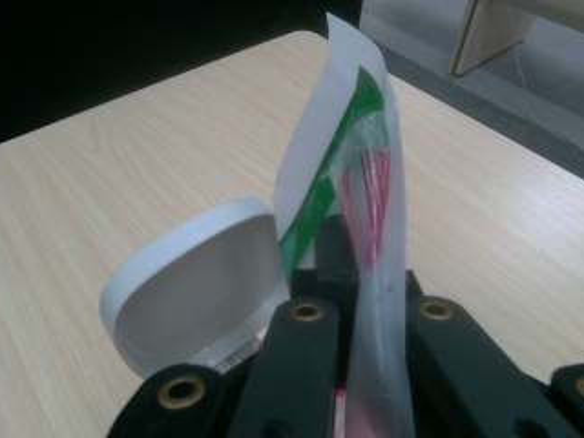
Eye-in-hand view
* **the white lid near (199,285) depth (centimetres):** 14.6
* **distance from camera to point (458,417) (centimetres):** 5.0
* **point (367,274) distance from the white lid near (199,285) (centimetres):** 8.3
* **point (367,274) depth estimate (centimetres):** 8.0
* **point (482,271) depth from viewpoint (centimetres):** 32.7
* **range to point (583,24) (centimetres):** 128.9
